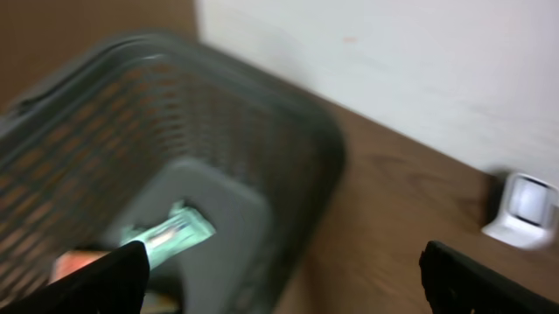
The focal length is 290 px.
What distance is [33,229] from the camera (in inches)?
12.99

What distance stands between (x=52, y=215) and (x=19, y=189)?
0.218 ft

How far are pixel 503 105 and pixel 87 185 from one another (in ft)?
2.201

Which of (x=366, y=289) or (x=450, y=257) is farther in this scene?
(x=366, y=289)

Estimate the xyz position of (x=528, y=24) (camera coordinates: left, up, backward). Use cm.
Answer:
(-35.0, 18.7, -39.2)

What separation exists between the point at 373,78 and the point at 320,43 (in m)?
0.127

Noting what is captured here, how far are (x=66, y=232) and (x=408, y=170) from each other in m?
0.619

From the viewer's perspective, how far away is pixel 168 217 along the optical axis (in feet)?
1.579

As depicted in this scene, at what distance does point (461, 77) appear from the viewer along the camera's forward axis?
487 millimetres

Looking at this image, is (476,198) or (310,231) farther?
(476,198)

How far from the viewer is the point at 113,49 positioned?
31.8cm

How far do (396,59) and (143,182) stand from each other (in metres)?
0.502

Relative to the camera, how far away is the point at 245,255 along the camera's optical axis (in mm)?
465

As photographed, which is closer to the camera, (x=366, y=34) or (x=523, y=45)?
(x=523, y=45)

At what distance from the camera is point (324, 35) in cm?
54.9

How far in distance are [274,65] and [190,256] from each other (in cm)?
45.3

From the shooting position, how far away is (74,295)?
0.218ft

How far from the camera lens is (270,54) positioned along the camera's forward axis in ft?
2.130

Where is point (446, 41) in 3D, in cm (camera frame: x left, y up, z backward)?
(-27.1, 18.8, -45.5)

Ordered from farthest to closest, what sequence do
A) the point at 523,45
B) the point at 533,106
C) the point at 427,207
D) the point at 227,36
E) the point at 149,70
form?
the point at 227,36, the point at 427,207, the point at 533,106, the point at 523,45, the point at 149,70

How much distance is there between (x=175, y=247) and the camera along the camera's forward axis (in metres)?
0.446

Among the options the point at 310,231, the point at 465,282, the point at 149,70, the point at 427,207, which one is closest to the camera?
the point at 465,282

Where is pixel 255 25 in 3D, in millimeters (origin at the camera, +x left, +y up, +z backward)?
(50, 280, -605)
